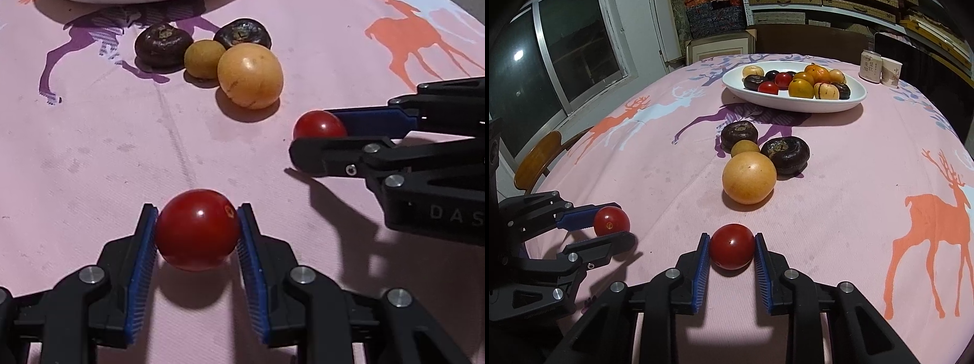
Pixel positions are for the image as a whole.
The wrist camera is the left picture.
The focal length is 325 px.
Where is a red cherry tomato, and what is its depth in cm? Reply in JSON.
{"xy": [197, 229], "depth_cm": 10.1}
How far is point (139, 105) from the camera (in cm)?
20.4
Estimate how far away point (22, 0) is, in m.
0.33
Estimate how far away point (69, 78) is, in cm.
22.3
